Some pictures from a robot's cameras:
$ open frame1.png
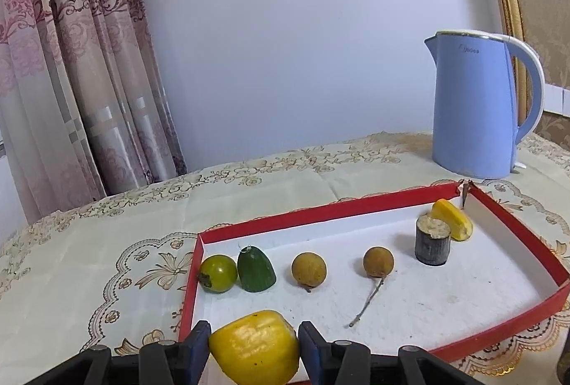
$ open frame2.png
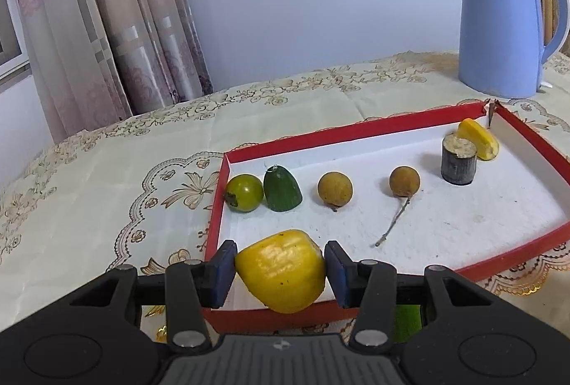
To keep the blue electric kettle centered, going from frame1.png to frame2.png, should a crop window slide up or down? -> Up.
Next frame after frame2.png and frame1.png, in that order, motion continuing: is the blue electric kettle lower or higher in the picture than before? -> Lower.
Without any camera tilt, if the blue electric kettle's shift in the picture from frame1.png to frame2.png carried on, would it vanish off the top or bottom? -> Top.
